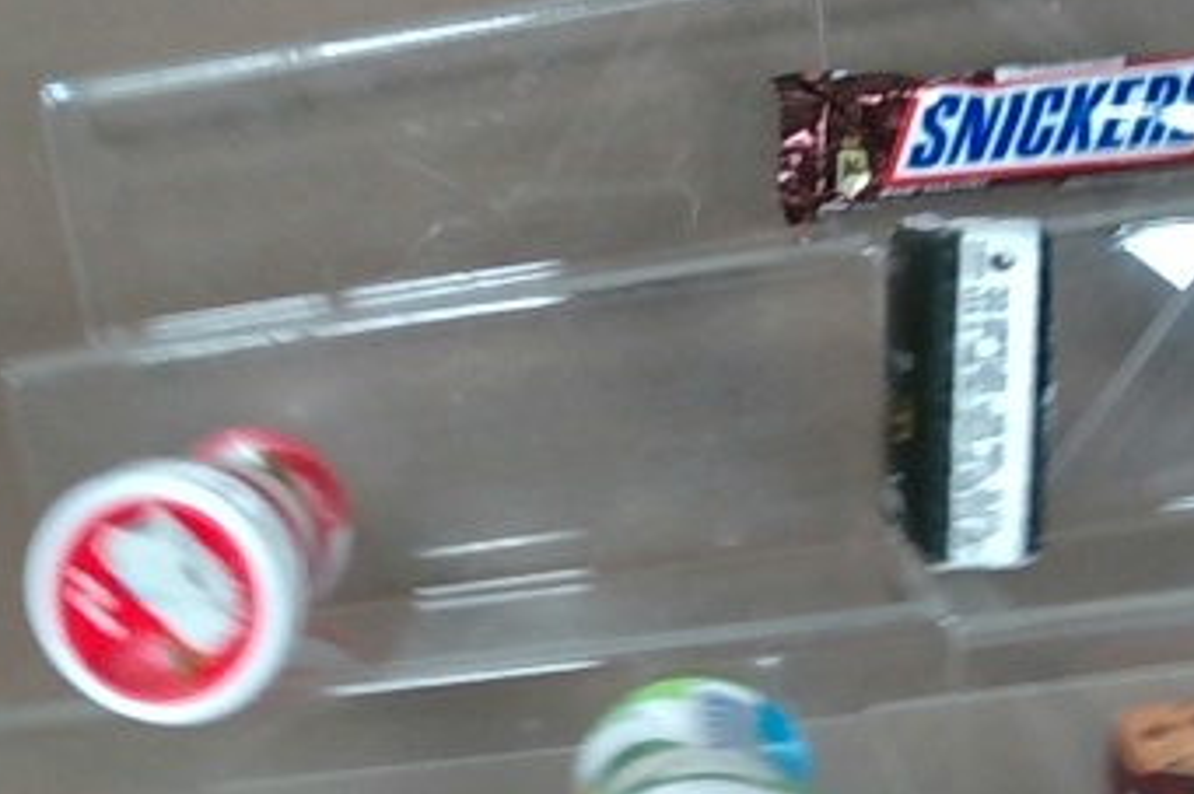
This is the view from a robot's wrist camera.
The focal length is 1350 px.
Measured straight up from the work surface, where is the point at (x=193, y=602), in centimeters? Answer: 17.1
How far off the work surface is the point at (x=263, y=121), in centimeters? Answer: 0.0
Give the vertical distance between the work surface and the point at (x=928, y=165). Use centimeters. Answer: 4.7
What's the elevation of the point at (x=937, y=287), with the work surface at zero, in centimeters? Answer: 14.0
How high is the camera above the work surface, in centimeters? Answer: 43.7
